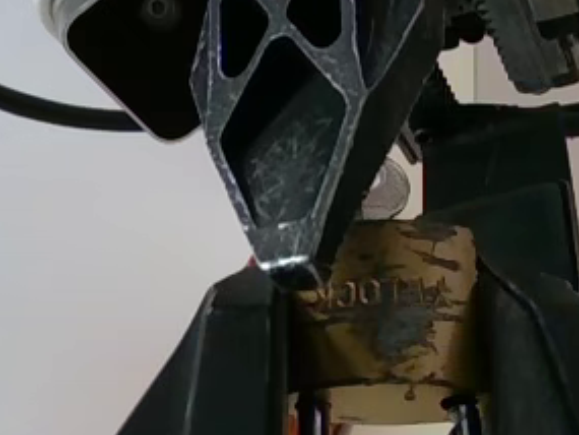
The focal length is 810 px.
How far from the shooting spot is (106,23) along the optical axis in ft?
0.542

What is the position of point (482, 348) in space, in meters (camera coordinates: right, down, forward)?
(0.022, 0.015, 0.091)

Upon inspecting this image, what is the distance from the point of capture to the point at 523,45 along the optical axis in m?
0.143

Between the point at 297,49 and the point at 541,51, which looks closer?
the point at 297,49

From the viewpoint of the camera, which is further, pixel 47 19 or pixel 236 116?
pixel 47 19

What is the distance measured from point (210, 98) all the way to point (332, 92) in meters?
0.014

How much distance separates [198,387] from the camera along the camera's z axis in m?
0.070

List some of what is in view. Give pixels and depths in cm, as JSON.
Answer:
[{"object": "brass padlock", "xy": [395, 320], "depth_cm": 8.7}]

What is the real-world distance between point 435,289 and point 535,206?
0.190 feet

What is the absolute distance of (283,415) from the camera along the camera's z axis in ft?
0.224

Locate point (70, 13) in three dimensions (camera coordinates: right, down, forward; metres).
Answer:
(-0.043, -0.041, 0.161)

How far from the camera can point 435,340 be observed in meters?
0.088

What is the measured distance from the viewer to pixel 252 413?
0.067 m

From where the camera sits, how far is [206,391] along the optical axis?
6.9 cm

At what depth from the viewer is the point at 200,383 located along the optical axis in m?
0.070
